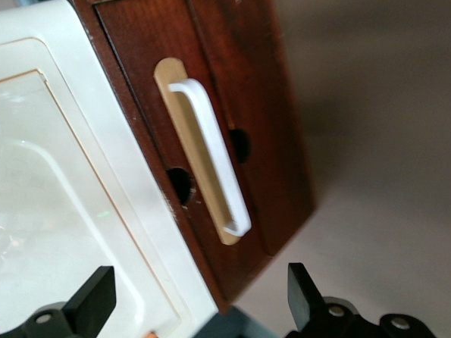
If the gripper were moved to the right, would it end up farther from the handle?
no
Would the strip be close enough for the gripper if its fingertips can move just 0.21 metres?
yes
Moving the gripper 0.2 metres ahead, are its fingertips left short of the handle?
no
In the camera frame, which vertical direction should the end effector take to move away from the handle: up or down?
down
